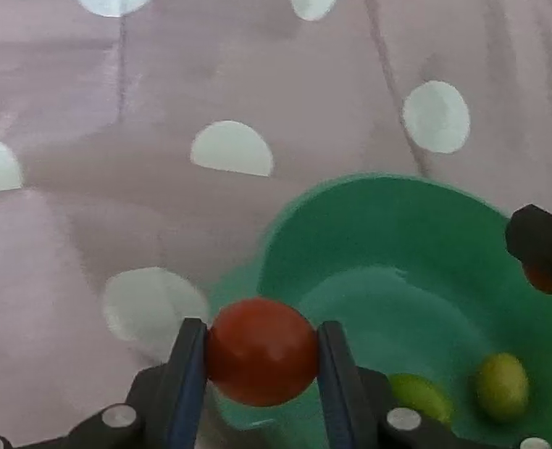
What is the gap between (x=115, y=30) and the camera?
0.931 feet

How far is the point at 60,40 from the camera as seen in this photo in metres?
0.263

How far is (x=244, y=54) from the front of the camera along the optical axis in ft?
1.203

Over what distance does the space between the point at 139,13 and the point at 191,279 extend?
0.637 ft

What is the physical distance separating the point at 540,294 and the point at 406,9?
0.948 ft

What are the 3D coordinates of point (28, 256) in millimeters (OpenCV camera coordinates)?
(-144, 19, 230)

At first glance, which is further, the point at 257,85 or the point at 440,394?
the point at 257,85

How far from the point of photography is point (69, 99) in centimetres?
29.4

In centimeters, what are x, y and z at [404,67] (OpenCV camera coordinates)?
(12.1, -14.7, 38.9)

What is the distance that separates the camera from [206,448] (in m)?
0.169

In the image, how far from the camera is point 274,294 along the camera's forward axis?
0.236m

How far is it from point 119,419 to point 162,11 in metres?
0.302

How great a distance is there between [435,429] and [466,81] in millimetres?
387

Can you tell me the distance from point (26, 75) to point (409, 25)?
1.104 ft

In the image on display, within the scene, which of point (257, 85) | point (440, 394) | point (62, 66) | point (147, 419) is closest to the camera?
point (147, 419)

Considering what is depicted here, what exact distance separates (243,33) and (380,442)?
35.3cm

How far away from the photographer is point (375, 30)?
1.272ft

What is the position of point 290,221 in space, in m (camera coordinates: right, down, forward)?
(0.007, -0.001, 0.212)

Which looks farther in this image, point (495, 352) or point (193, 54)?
point (193, 54)

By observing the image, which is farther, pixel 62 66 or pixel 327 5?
pixel 327 5

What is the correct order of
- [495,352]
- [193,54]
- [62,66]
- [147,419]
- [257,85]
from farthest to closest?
1. [257,85]
2. [193,54]
3. [62,66]
4. [495,352]
5. [147,419]

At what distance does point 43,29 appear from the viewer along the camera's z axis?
0.823ft

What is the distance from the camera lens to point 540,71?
0.375 meters
